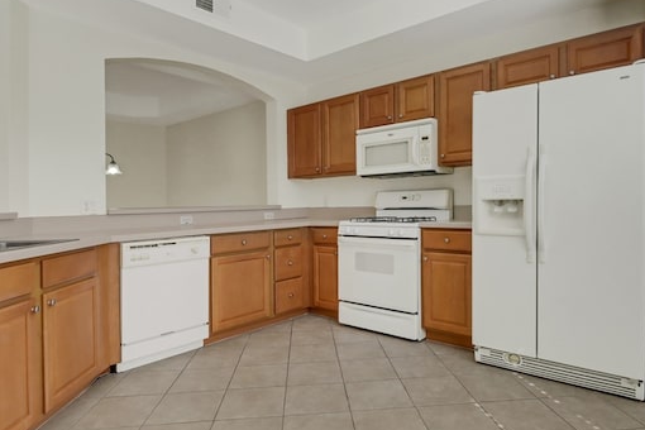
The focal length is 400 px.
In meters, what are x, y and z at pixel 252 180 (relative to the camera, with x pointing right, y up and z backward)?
(-0.97, 0.48, -5.64)

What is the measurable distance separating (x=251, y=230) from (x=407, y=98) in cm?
176

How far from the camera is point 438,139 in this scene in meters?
3.25

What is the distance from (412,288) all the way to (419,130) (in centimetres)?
130

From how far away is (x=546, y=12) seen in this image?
9.32ft

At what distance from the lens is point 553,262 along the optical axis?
7.35 feet

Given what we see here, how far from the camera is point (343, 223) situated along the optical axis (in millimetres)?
3475

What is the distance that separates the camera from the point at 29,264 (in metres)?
1.81

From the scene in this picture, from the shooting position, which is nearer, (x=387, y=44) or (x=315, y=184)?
(x=387, y=44)

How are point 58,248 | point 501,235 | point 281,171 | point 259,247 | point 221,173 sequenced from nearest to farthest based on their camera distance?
point 58,248, point 501,235, point 259,247, point 281,171, point 221,173

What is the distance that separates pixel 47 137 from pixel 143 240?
3.27ft

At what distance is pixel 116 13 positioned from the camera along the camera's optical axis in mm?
2901

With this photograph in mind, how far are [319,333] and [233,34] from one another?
253 cm

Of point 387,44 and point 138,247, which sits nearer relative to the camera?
point 138,247

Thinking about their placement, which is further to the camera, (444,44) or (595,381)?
(444,44)

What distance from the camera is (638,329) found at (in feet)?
6.50

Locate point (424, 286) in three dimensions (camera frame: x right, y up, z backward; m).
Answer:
(0.78, -0.55, -2.99)

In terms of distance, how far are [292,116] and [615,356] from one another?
11.5 ft

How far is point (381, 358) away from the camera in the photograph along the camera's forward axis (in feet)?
8.86

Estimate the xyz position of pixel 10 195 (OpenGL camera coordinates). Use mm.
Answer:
(-1979, 123, -2647)

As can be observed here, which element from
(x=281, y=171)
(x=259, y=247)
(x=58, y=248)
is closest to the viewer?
(x=58, y=248)

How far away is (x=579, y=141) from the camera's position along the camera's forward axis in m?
2.15

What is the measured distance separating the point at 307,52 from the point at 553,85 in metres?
2.29
